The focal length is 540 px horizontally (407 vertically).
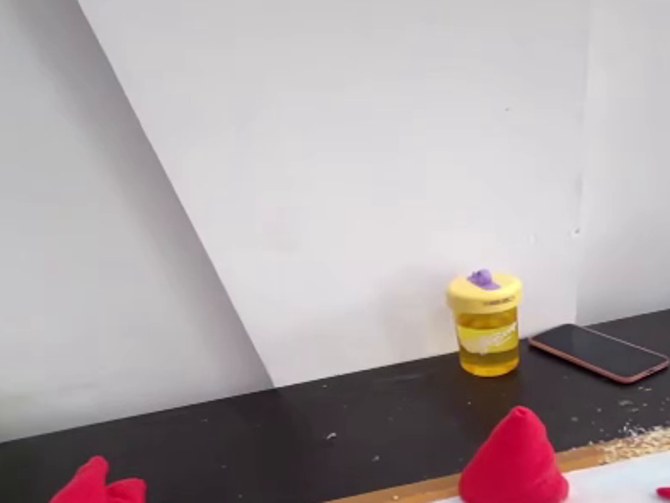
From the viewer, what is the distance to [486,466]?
1.198 feet

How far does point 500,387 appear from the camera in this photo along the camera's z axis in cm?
59.1

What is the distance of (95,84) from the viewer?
0.554m

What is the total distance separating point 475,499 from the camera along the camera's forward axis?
1.210ft

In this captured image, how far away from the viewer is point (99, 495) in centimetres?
35.7

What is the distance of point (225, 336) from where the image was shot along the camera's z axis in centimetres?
66.2

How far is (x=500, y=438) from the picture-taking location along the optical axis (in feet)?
1.136

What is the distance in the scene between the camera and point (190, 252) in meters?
0.611

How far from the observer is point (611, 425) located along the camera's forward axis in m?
0.468
